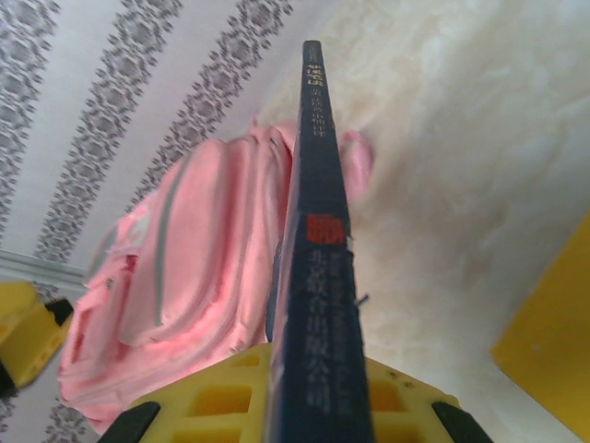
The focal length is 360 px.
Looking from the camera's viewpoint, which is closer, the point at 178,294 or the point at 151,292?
the point at 178,294

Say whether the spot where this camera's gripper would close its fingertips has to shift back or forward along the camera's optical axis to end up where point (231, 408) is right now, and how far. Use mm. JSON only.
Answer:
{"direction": "back", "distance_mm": 23}

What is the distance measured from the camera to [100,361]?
14.58 inches

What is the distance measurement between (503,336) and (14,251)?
0.991 m

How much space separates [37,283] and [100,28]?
628 millimetres

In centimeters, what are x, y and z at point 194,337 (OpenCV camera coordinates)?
(-8.4, 9.2, 29.9)

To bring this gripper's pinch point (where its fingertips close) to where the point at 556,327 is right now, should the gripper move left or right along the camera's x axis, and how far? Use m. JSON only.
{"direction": "right", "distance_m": 0.112}

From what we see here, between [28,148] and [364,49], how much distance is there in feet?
2.003

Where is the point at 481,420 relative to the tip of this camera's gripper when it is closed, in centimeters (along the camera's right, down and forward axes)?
(9.3, 6.2, 8.6)

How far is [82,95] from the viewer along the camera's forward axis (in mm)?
585

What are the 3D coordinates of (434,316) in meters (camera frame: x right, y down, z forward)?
(0.085, 0.055, 0.220)

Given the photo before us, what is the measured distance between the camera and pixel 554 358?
152 millimetres

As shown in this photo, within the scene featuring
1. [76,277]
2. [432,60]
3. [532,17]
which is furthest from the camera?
[76,277]

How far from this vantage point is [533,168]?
0.657 ft

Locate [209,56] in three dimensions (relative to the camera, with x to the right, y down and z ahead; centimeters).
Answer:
(-13.4, -26.3, 56.3)

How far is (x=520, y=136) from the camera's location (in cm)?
21.3

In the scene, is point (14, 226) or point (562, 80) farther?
point (14, 226)

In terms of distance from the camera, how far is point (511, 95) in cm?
22.7

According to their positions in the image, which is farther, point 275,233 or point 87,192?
point 87,192

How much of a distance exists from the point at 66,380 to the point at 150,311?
0.170 m

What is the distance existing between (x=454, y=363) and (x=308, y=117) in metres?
0.167

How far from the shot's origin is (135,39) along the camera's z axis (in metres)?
0.532

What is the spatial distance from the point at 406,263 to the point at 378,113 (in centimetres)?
15.4

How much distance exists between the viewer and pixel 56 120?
61.2 cm

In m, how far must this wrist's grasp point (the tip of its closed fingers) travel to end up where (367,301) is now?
0.184

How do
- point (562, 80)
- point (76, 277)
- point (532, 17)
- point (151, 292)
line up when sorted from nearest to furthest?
point (562, 80)
point (532, 17)
point (151, 292)
point (76, 277)

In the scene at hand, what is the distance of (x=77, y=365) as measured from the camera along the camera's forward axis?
396mm
